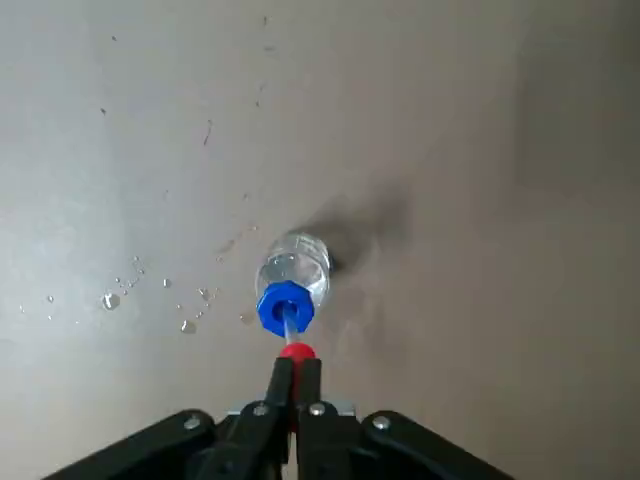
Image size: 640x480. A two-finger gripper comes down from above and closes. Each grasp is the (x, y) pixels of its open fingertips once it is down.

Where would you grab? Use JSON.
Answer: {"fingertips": [[234, 266], [354, 304]]}

